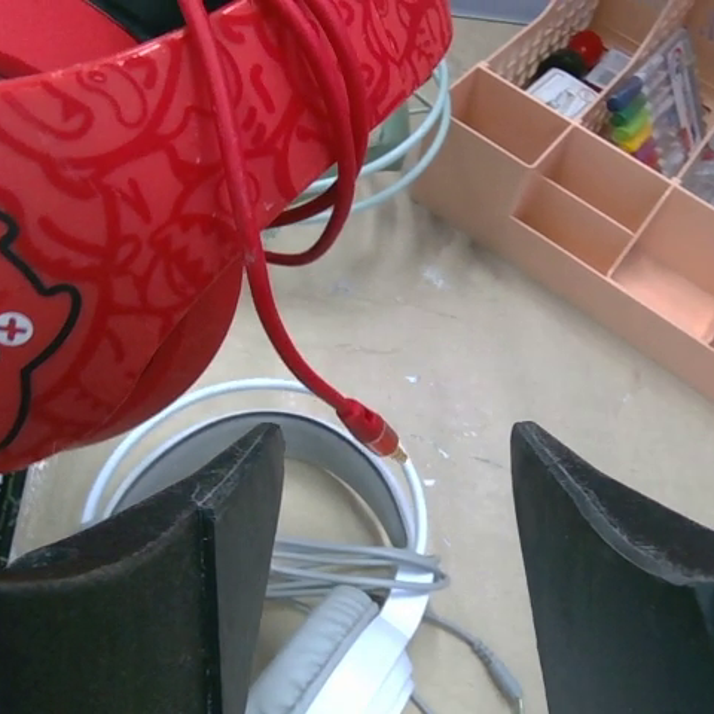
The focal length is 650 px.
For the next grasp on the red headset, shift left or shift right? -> left
